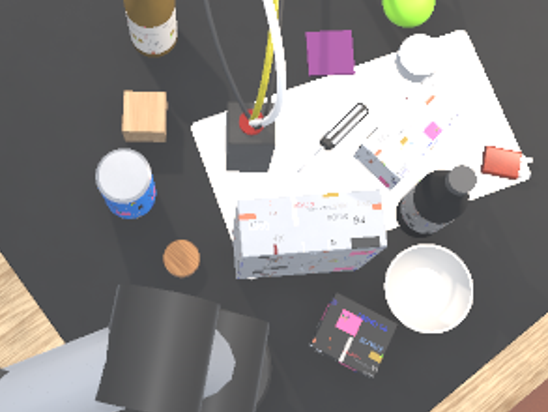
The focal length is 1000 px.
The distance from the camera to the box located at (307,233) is 1.08 metres.
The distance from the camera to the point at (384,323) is 1.26 metres.
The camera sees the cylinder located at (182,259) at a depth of 1.27 metres.
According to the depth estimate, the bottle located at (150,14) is 1.19 metres from the camera.
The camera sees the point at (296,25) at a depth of 1.35 metres.
